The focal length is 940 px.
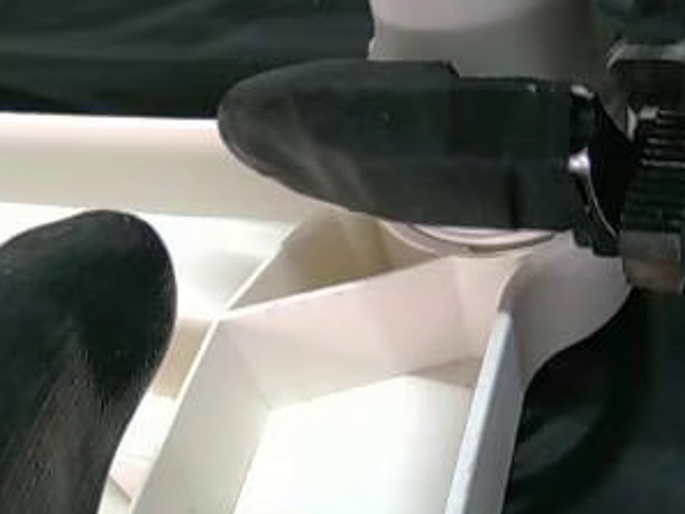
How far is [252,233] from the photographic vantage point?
0.207 meters

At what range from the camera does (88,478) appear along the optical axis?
8.0 cm

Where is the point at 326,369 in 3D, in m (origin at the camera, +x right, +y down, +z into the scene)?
(-0.003, 0.021, 0.179)

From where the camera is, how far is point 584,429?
0.175 metres

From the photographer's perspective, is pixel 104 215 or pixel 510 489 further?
pixel 510 489

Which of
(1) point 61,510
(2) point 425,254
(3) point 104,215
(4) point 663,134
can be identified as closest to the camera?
(1) point 61,510

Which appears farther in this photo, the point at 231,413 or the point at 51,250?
the point at 231,413

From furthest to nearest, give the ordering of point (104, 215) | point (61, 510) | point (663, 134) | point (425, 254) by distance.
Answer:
point (425, 254) → point (663, 134) → point (104, 215) → point (61, 510)

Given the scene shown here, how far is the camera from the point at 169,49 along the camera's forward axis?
0.970ft

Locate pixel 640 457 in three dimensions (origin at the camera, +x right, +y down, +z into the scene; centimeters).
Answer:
(5.4, 3.6, 16.9)

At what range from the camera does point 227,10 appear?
12.03 inches

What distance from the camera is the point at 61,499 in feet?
0.238

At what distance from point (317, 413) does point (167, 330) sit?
8.4cm

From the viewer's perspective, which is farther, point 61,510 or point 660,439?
point 660,439

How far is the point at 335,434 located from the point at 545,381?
1.67 inches

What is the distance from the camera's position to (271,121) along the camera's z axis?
145 millimetres

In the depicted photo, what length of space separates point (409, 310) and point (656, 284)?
0.174ft

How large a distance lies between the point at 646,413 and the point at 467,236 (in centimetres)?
5.3

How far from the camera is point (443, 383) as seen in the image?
0.175 metres

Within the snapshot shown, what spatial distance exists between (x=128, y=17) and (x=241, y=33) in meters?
0.048

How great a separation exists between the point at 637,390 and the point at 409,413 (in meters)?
0.044

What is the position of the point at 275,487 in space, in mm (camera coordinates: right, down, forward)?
(-12, 42, 174)

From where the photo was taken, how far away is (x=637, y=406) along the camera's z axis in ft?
0.577
